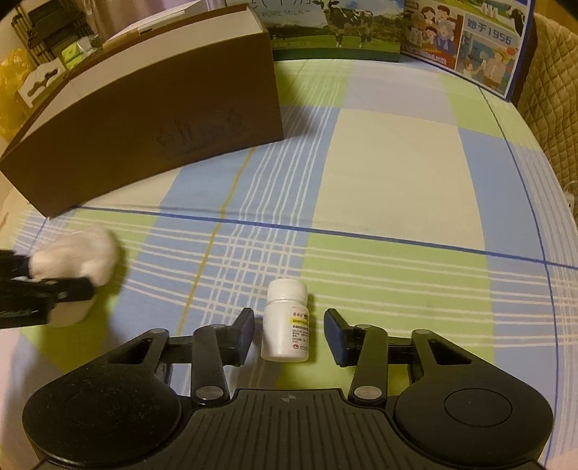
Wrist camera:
### Let me know whether the rigid bottle exceeds 5 cm in width.
No.

### What's the biggest dimension of the rigid bottle (centimeters)?
4.4

